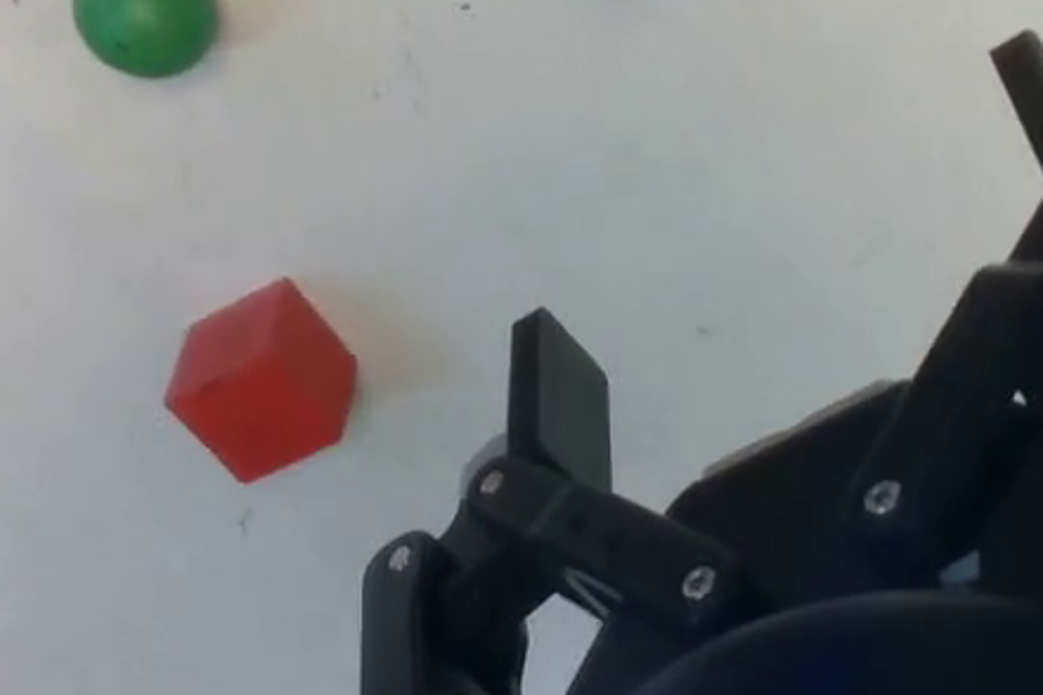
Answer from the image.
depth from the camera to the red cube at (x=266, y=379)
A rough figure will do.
54cm

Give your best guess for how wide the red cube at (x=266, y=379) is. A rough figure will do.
7cm

